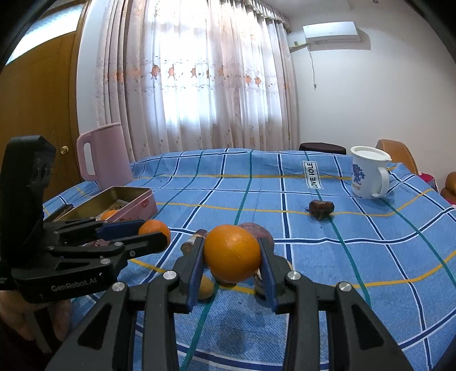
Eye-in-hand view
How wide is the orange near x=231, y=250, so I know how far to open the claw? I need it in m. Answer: 0.03
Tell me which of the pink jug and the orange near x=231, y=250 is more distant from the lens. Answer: pink jug
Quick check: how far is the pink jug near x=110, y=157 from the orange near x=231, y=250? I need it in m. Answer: 0.55
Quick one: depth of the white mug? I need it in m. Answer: 0.25
